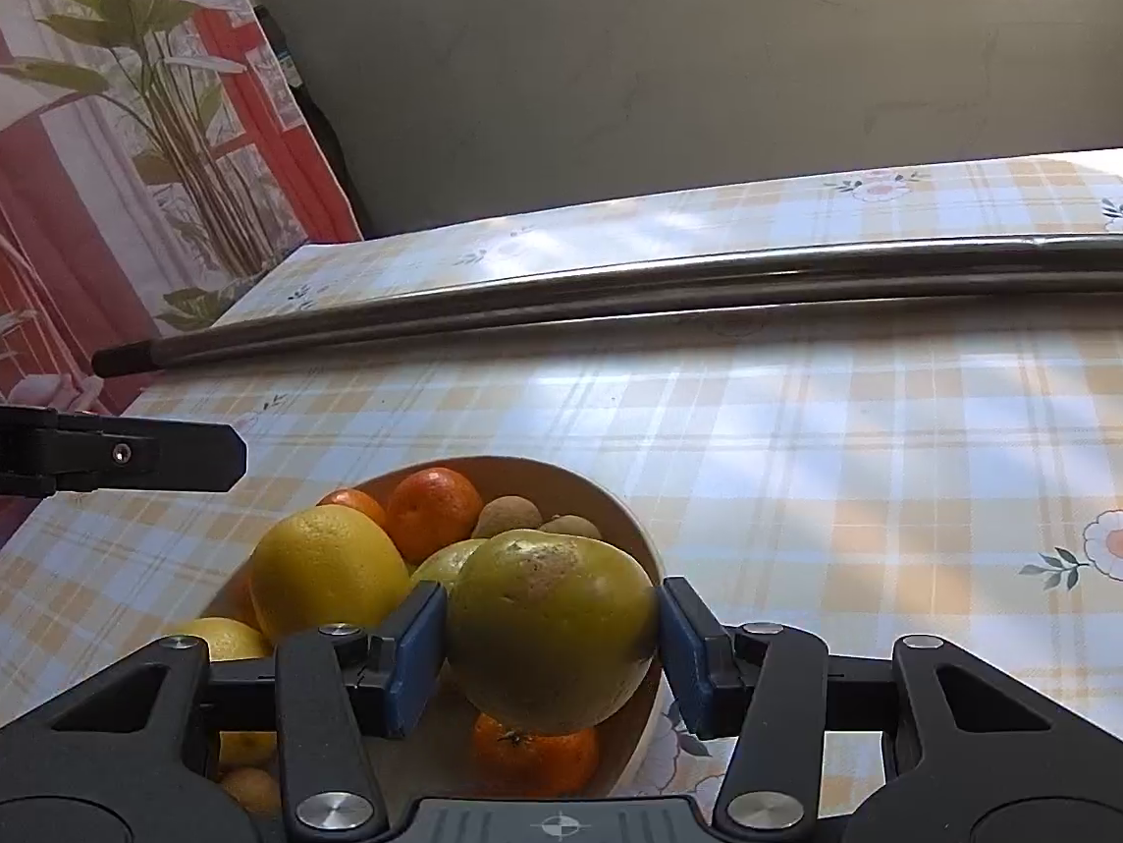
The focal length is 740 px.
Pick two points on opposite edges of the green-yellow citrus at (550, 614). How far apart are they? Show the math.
Actual size ≈ 3.8 cm
Edges: (547, 531), (556, 735)
Apparent size = √((556 - 547)² + (735 - 531)²) = 204 px
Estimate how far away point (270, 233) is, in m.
1.050
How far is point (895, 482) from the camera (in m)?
0.245
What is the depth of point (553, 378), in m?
0.376
